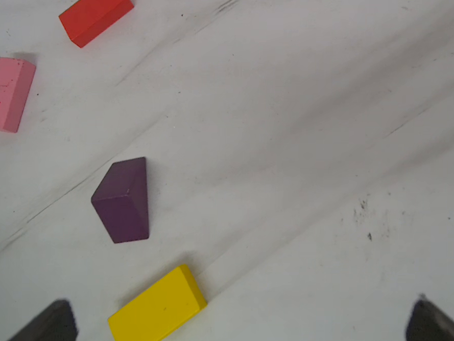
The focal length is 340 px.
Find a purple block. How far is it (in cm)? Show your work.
Position in the image: (121, 199)
Opposite edges: (91, 202), (147, 199)
Size in the image = sqrt((147 - 91)^2 + (202 - 199)^2) = 56 px
Actual size: about 3.8 cm
Distance from the camera = focal length * actual size / size in the image = 340 * 3.8 / 56 = 23.1 cm
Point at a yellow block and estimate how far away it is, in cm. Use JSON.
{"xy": [155, 314], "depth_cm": 22.5}
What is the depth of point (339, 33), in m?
0.263
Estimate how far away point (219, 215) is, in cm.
24.8
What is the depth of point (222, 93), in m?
0.271
